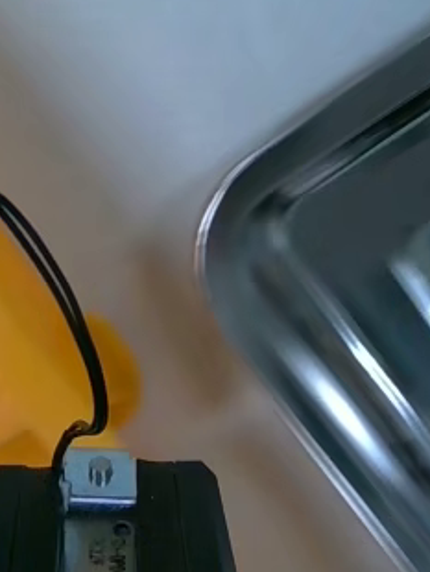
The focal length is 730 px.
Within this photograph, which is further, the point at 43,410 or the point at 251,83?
the point at 251,83

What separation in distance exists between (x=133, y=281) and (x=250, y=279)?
45 millimetres

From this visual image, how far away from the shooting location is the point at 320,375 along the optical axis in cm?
24.2

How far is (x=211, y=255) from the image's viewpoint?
0.214 m

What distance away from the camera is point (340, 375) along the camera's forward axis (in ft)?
0.828

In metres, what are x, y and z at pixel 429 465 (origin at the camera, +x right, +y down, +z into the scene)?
(0.072, 0.060, 0.276)

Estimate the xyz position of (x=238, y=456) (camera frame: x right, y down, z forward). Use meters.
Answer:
(0.008, 0.060, 0.280)

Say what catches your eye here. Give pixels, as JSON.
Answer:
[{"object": "black cable", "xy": [72, 312]}]

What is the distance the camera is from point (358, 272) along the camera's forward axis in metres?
0.248

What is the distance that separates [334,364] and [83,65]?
12.6 cm

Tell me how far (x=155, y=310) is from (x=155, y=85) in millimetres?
78

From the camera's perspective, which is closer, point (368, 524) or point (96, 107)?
point (96, 107)

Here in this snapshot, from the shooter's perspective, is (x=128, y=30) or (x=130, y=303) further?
(x=130, y=303)

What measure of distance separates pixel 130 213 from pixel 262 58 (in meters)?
0.066

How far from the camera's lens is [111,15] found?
0.691ft

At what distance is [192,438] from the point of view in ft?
0.907

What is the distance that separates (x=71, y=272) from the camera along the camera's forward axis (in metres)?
0.247

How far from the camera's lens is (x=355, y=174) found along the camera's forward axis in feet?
0.767
